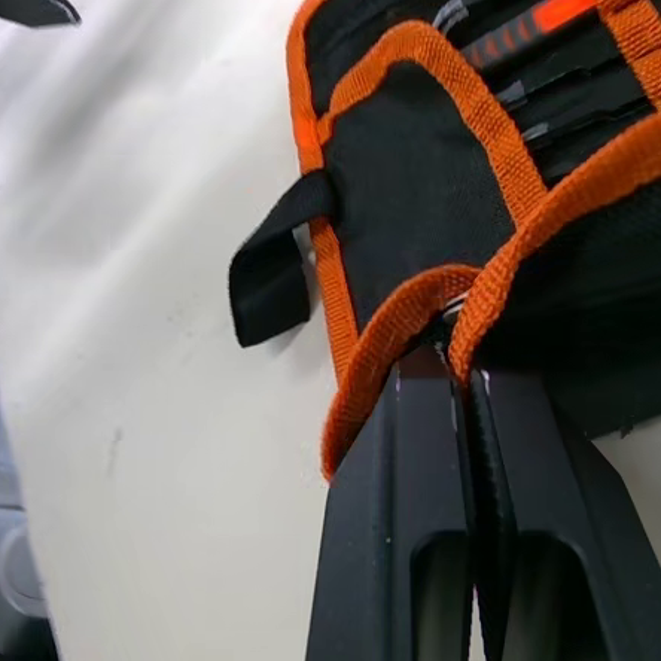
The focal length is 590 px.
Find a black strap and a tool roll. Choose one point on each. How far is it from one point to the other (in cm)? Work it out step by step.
Black strap: at (268, 283), depth ~ 16.7 cm
Tool roll: at (590, 173), depth ~ 7.7 cm
Difference in the image plane ~ 6.3 cm
Depth difference = 16.7 - 7.7 = 9.0 cm
Distance = sqrt(difference in the image plane**2 + depth difference**2) = sqrt(6.3**2 + 9.0**2) = 11.0 cm
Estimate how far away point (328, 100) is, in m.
0.181
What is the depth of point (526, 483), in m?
0.062
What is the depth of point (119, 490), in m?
0.193
